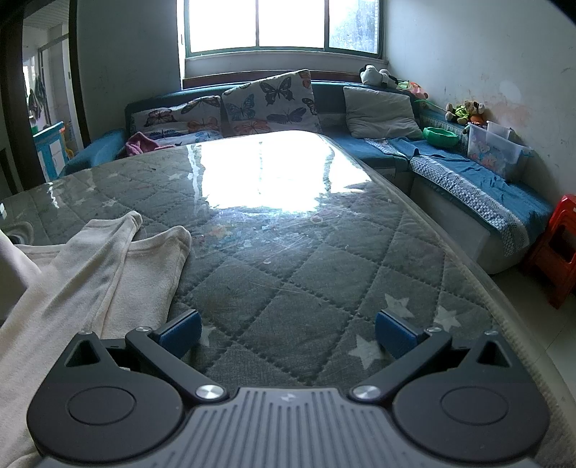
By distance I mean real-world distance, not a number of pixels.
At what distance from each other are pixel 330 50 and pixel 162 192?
278.8 cm

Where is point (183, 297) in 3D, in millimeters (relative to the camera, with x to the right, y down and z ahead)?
(-72, 33, 172)

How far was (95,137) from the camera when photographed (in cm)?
145.8

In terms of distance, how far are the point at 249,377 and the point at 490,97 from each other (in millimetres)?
2211

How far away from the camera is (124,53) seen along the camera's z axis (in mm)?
1193

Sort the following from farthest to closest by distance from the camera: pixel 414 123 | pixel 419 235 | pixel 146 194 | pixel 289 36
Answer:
pixel 289 36 → pixel 414 123 → pixel 146 194 → pixel 419 235

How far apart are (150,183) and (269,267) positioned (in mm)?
243

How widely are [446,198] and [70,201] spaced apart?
4.927 ft

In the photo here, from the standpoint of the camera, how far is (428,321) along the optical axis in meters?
0.153

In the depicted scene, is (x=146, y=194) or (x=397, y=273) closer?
(x=397, y=273)

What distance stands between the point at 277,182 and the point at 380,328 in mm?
229

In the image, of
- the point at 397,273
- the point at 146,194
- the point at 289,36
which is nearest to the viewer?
the point at 397,273

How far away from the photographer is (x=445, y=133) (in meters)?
1.567

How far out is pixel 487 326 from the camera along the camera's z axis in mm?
144

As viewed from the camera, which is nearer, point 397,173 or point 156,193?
point 156,193

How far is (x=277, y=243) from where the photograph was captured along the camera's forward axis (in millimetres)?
220

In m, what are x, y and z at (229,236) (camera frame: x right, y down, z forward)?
(-0.050, -0.011, 0.228)

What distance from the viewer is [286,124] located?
63.35 inches

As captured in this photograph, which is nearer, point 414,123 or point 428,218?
point 428,218

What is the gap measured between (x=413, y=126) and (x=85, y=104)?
243.5 cm

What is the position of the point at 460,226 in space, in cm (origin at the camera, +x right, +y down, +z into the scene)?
(88.1, -11.9, 115.5)

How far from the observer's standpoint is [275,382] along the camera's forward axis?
0.418ft

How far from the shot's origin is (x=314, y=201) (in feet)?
0.902
